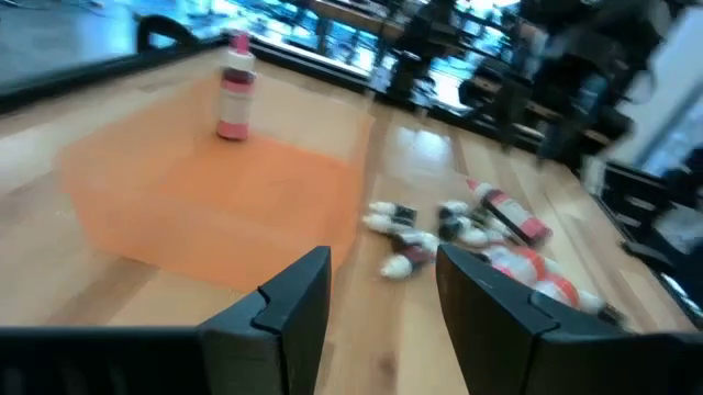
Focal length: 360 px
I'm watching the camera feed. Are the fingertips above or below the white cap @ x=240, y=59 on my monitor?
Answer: Below
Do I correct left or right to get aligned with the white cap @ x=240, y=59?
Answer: Left
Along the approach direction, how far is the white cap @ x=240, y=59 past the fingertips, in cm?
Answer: Approx. 29.4 centimetres
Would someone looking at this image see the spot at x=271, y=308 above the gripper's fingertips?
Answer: No
